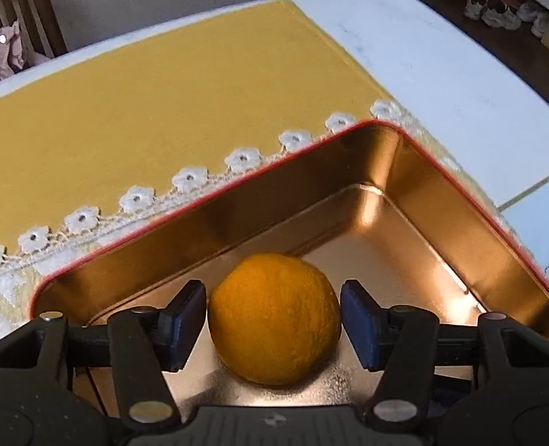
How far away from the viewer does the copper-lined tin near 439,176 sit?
About 17.3 centimetres.
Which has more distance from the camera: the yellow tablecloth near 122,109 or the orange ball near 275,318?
The yellow tablecloth is further away.
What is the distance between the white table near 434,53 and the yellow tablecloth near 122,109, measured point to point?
My estimate is 25.8 centimetres.
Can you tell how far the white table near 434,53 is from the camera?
About 31.6 centimetres.
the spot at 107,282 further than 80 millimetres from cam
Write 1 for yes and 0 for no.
1
